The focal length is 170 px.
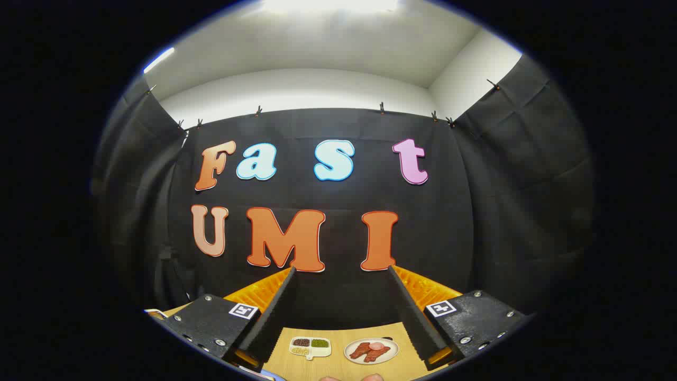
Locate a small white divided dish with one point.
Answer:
(310, 347)

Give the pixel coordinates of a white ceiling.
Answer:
(328,47)

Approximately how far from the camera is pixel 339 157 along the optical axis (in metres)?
0.793

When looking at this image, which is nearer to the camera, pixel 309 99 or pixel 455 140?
pixel 455 140

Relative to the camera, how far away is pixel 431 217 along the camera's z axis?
736 mm

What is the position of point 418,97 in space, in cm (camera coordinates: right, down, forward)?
(111.9, -169.3, 198.3)

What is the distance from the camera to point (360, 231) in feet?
2.345

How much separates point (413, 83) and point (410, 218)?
8.998 feet

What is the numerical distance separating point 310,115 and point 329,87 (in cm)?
141.3

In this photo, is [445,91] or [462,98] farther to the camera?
[445,91]

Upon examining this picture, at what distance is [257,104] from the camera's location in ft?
5.113

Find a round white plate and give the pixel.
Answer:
(371,351)

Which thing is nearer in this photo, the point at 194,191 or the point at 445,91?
the point at 194,191

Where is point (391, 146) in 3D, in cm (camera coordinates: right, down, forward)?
(24.7, -29.8, 82.4)

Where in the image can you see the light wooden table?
(338,365)

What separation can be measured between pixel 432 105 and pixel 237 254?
2.963m

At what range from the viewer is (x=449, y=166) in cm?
80.8

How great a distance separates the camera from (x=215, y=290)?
64.4cm

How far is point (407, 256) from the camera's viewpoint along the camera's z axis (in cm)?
69.1

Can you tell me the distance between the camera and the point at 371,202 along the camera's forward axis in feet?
2.446

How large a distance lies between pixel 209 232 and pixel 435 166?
4.188 feet
